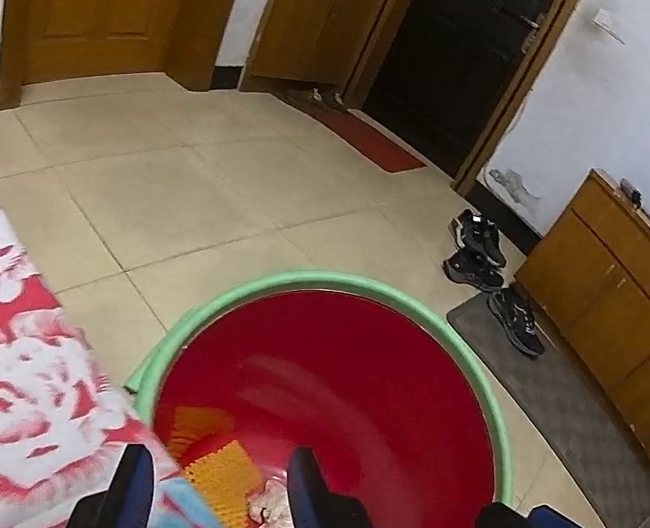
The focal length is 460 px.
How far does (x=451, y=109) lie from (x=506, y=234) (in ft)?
2.406

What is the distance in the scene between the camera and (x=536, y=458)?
1080mm

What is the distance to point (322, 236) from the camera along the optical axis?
1.398 metres

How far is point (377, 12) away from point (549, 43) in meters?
0.968

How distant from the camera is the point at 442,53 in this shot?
2.298 metres

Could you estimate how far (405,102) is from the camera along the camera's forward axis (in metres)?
2.529

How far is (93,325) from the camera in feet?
2.680

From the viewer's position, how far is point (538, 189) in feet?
6.616

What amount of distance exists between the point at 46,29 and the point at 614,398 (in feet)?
8.452

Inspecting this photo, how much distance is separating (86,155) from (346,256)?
0.861m

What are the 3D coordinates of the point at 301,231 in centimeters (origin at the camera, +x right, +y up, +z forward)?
(-6.8, 9.8, 137.0)

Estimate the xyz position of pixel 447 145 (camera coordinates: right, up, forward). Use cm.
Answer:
(69.9, 66.5, 242.1)

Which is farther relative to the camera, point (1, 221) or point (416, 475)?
point (416, 475)

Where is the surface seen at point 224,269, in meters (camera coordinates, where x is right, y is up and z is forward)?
(-0.245, -0.011, 1.101)

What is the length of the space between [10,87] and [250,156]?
93.8 centimetres

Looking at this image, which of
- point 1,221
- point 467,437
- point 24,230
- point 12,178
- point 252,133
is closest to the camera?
point 1,221

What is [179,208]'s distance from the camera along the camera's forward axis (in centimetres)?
122.0

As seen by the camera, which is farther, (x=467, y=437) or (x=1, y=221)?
(x=467, y=437)

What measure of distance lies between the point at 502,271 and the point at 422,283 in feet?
1.855

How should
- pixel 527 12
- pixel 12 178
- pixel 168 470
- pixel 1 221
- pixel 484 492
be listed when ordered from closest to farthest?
pixel 168 470, pixel 1 221, pixel 484 492, pixel 12 178, pixel 527 12

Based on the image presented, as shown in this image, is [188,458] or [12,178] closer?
[188,458]

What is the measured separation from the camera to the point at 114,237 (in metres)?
1.030

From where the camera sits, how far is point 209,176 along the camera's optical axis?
1.406 meters
